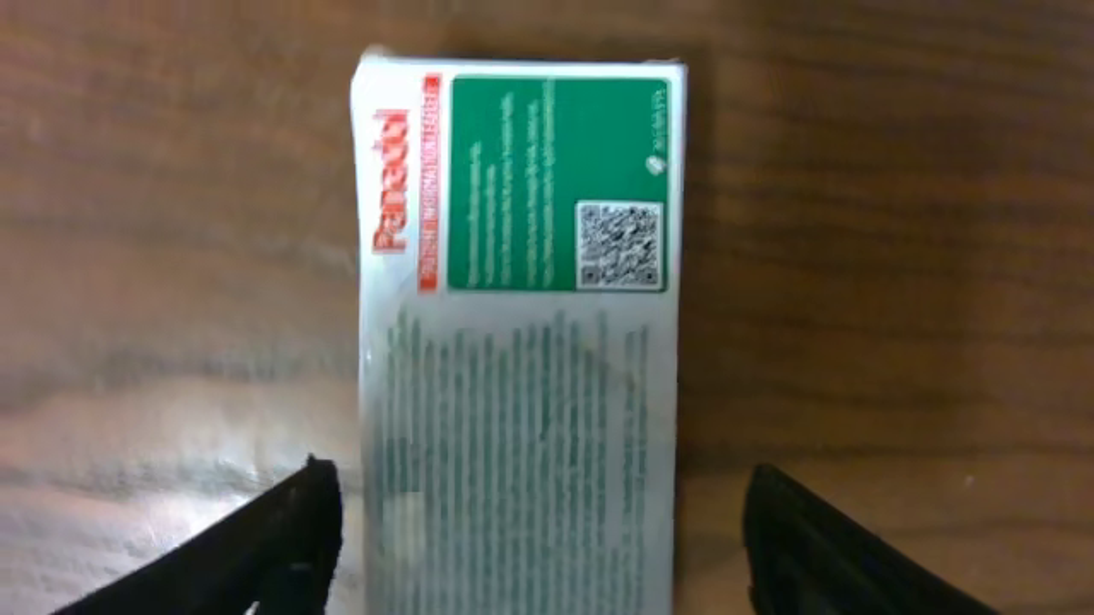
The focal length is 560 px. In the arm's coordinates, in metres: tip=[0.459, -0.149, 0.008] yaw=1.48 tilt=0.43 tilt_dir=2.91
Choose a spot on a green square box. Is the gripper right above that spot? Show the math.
Green square box: at (559, 137)
Going straight down, the gripper lands at: (536, 476)
Offset right in the image ~ 0.002 m
Offset up in the image ~ 0.063 m
Image right, in the arm's axes = (cos(yaw), sin(yaw)) = (cos(1.48), sin(1.48)) = (0.091, 0.996)
Image up, in the arm's axes = (-sin(yaw), cos(yaw)) = (-0.996, 0.091)
Move = offset right * image right + offset up * image up = 0.002 * (0.091, 0.996) + 0.063 * (-0.996, 0.091) = (-0.063, 0.008) m
Target = tip + move = (0.459, -0.149) + (-0.063, 0.008) = (0.396, -0.141) m
Length of the move = sqrt((-0.063)**2 + 0.008**2) = 0.064 m
Lined up (within 0.02 m)? 0.064 >= 0.02, so no
